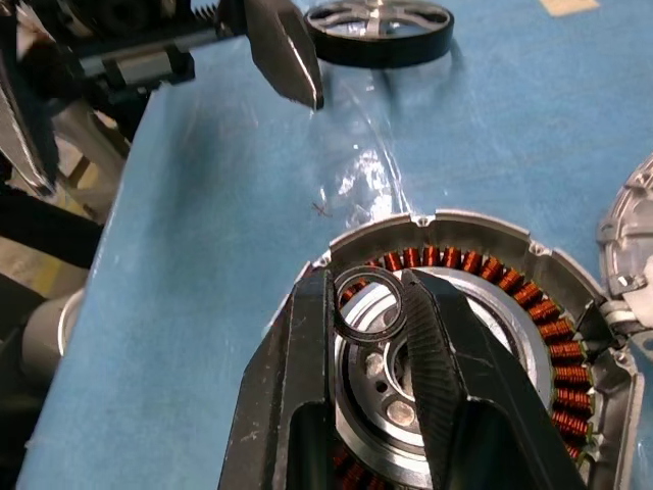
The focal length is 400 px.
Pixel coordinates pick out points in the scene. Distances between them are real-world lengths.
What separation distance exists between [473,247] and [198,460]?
0.122 meters

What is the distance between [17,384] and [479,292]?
1.005 ft

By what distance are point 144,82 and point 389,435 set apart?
0.150 m

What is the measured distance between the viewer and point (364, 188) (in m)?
0.191

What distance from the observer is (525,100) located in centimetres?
19.6

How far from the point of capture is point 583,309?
0.110 m

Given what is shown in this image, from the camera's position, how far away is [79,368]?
0.185 m

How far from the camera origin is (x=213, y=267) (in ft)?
0.640

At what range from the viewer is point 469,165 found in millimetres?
182

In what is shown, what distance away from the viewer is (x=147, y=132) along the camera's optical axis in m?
0.280

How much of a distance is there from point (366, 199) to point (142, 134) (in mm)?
183

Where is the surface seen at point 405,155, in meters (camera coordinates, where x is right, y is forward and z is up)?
(0.039, 0.196, 0.045)

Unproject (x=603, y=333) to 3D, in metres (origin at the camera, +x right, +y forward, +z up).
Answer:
(0.071, 0.104, -0.022)

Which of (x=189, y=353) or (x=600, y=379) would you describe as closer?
(x=600, y=379)

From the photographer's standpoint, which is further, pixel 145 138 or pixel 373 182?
pixel 145 138

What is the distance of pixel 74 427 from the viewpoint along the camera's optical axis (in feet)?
0.554

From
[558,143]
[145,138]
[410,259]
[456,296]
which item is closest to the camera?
[456,296]

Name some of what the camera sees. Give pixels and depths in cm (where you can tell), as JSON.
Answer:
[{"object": "spoked rotor", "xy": [380, 31], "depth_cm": 20.9}, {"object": "small dark ring", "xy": [368, 305]}]
